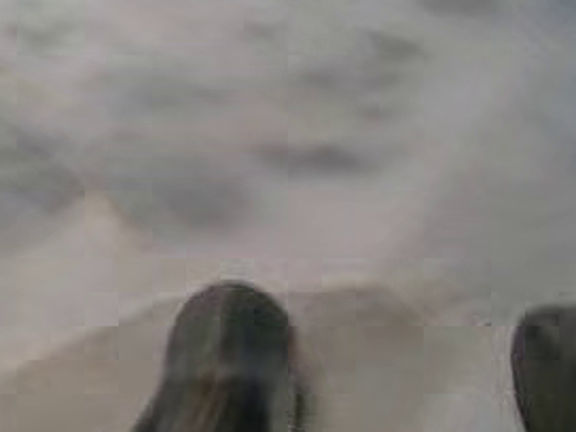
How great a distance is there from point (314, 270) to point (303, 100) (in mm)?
127

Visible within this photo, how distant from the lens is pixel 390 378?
62.7 cm

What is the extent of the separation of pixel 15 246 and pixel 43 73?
0.13 metres

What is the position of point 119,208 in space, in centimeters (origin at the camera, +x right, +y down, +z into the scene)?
(-12.6, -0.5, 64.7)

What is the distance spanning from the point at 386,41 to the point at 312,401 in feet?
0.90

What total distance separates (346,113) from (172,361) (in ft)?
1.90

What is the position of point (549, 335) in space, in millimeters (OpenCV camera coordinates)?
(27, 12, 89)

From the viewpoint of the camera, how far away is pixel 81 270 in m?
0.64

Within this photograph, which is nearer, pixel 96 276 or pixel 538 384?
pixel 538 384

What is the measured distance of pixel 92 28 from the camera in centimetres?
66.6

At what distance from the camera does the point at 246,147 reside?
2.127 ft

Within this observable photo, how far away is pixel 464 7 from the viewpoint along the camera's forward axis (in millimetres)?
677

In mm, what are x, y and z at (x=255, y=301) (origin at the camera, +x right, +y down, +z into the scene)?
(-4, 9, 94)

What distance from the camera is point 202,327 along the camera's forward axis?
86mm

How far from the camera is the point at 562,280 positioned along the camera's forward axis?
65.7 centimetres

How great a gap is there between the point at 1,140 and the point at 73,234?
91 millimetres

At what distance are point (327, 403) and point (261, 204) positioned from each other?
15.5 cm

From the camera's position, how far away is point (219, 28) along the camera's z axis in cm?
66.0

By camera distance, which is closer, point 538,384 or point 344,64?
point 538,384

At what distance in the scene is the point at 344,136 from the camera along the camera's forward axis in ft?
2.12

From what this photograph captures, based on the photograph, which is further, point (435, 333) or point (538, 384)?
point (435, 333)
